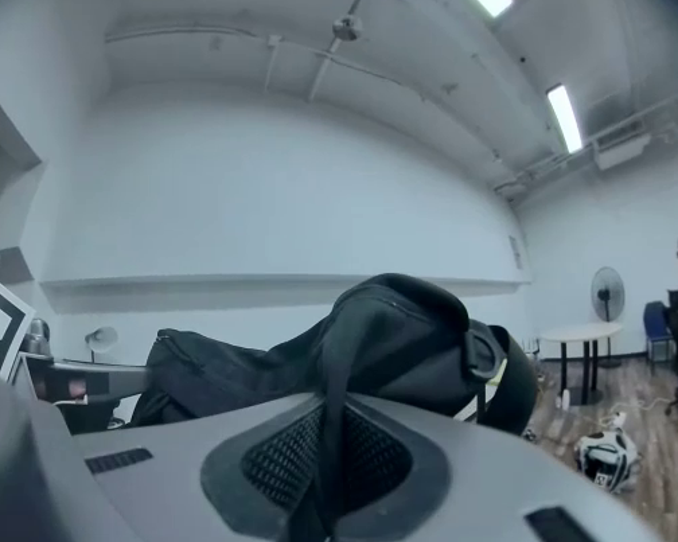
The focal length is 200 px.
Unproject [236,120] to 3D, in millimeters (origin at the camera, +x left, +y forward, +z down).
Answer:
(686, 1162, -1056)

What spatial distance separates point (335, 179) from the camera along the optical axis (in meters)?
1.339

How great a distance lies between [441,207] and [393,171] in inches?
22.76

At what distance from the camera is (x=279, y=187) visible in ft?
3.767

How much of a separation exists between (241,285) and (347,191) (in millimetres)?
906

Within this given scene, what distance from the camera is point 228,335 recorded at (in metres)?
0.912

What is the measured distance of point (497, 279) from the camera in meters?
1.969

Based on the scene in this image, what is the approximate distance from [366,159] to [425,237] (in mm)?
770

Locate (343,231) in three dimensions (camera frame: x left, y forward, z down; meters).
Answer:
(-0.029, 1.244, -0.240)

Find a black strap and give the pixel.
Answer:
(303, 521)

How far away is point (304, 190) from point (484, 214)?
2261mm

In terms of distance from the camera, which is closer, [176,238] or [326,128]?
[176,238]

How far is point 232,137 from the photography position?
3.657 ft

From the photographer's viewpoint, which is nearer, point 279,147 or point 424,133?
point 279,147

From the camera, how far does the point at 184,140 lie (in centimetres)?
98.2

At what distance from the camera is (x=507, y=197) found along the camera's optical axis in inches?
109.00

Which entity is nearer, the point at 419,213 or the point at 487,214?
the point at 419,213

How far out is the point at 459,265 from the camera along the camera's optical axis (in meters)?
1.677
